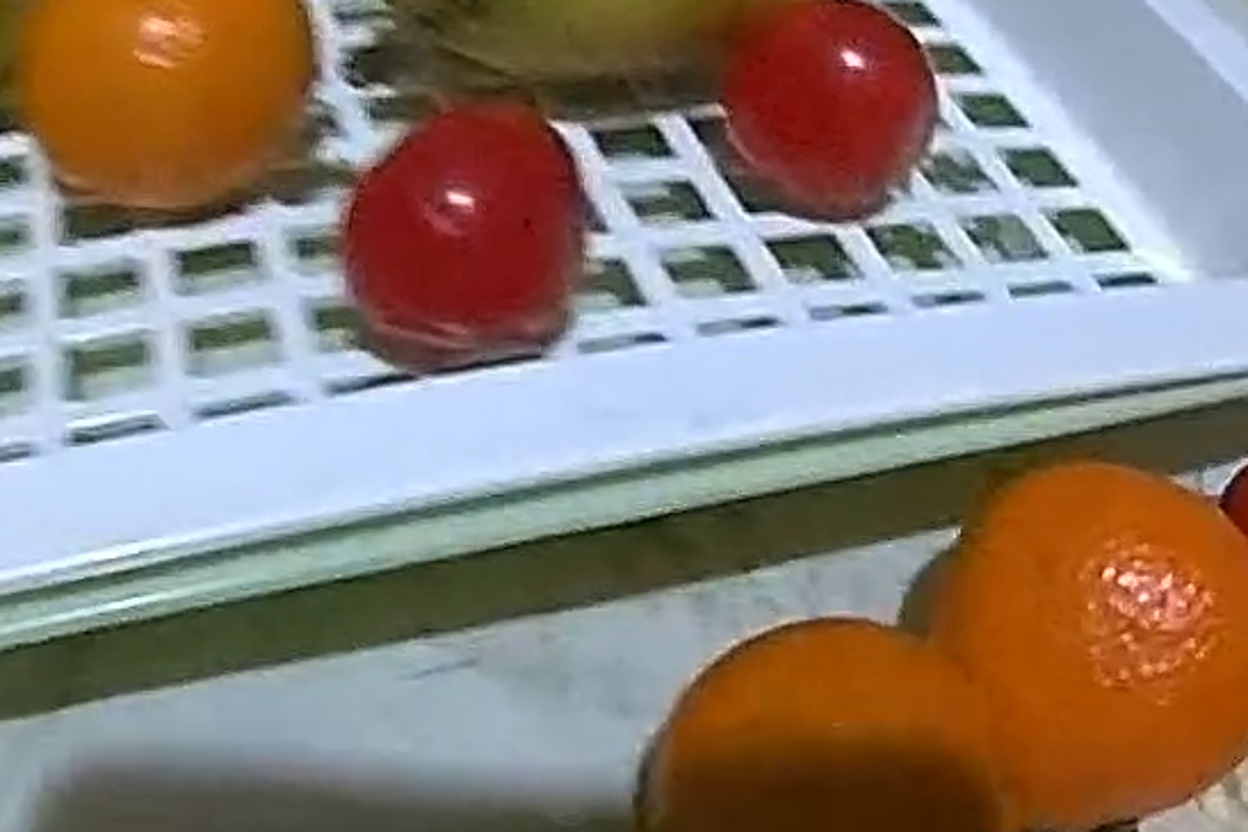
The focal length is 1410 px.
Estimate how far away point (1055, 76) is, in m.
0.231
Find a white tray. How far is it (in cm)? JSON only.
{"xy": [1132, 188], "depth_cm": 21.7}
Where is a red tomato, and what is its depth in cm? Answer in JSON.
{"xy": [829, 96], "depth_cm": 18.2}
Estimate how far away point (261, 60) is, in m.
0.165
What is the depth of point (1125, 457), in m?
0.186
